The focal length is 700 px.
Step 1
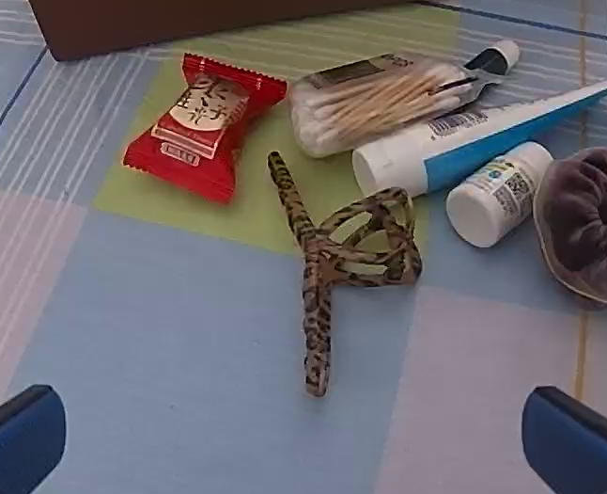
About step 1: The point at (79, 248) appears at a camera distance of 0.300 meters.
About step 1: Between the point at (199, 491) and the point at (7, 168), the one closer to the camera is the point at (199, 491).
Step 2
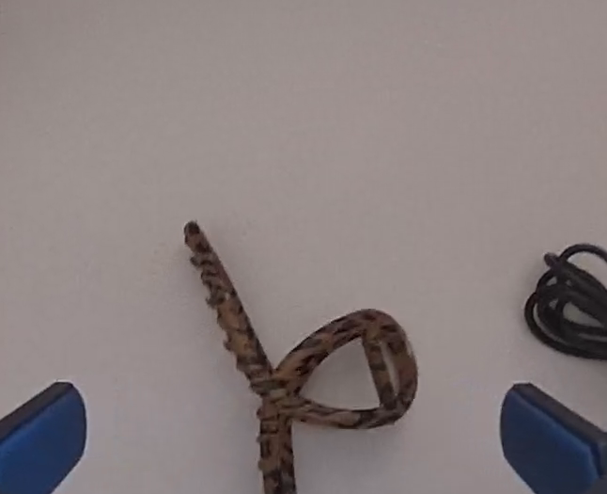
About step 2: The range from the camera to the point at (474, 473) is 0.203 meters.
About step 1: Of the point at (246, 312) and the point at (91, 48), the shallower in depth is the point at (246, 312).
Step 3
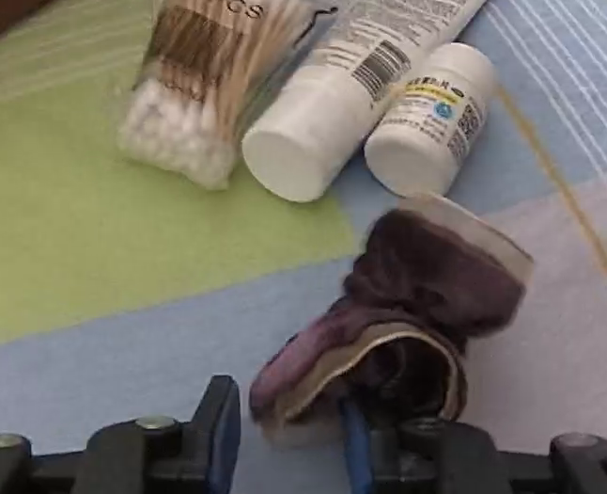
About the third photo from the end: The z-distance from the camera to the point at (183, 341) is 0.276 meters.
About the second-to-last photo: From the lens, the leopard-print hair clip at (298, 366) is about 0.192 meters away.
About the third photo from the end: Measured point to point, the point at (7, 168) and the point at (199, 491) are 0.186 meters apart.
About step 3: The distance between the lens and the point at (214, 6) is 0.214 meters.
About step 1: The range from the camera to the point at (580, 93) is 0.294 meters.
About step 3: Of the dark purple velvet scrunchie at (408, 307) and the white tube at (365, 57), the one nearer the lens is the dark purple velvet scrunchie.
